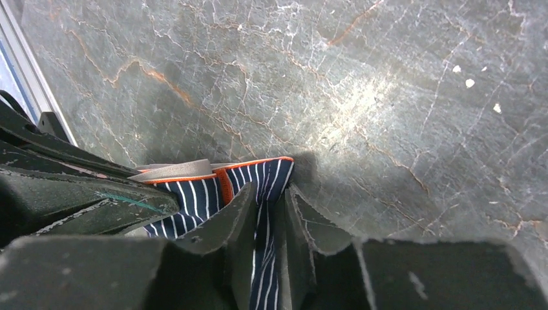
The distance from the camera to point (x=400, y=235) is 13.0 centimeters.
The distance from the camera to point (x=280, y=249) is 16.3 centimeters.
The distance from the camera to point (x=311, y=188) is 15.3 centimeters.
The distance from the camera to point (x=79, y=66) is 28.2 centimeters.
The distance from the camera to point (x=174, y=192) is 16.1 centimeters.
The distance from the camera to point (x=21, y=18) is 34.8 centimeters.
